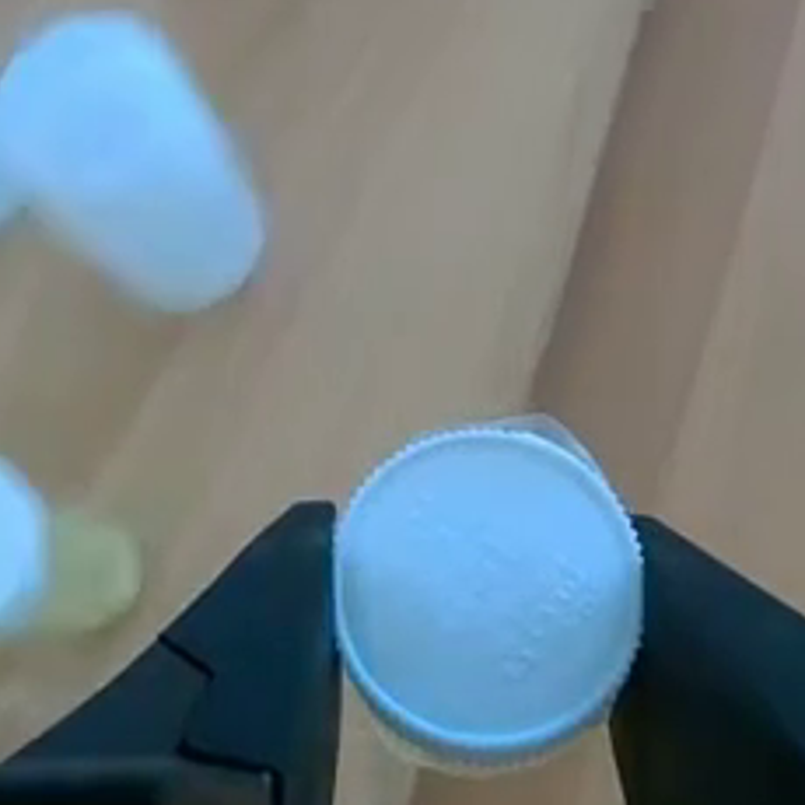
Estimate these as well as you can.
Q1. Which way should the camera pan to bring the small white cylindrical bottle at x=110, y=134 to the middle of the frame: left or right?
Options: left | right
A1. left

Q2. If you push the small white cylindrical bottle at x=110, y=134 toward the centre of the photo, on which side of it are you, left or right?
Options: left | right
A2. left

